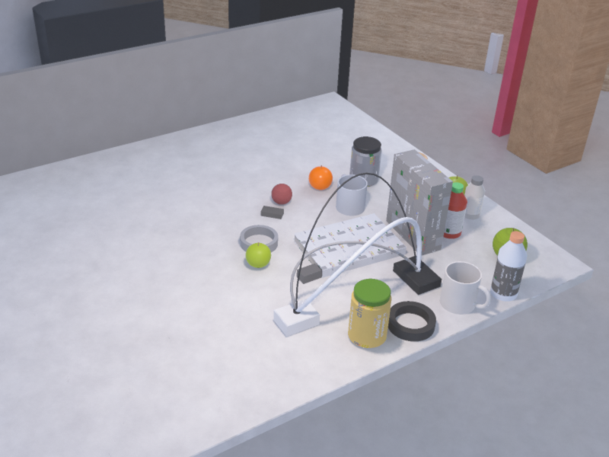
(1) The surface at x=559, y=437 is how far from the surface at x=293, y=313 (m)?
Solution: 1.14m
(2) Which one is more in the foreground, the surface at x=349, y=139 or the block @ x=309, y=273?
Solution: the block @ x=309, y=273
(3) Does the mug @ x=351, y=195 or the surface at x=421, y=310 sit farther from the camera?
Solution: the mug @ x=351, y=195
(4) Please verify whether the lens is less than 0.9m from the surface at x=293, y=313.
Solution: no
(5) So is the surface at x=419, y=260 further from the camera than 4m, would you say?
Solution: no
